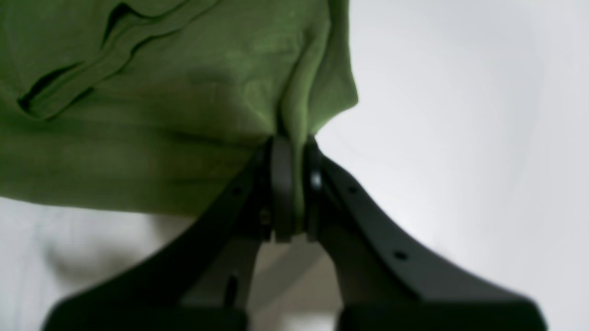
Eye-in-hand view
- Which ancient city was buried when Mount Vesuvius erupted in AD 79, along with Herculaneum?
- Pompeii was buried along with Herculaneum in that eruption.
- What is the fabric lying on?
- A plain white surface
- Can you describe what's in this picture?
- A dark gripper at the bottom edge is at a crumpled, folded piece of green fabric over a plain white surface.
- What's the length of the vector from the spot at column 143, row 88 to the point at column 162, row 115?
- 1.5 cm
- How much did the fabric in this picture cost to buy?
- I can't tell from the photo what the fabric cost.
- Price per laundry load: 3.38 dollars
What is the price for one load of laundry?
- One load of laundry costs 3.38 dollars.
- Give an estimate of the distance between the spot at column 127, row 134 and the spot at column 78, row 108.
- 2.5 cm
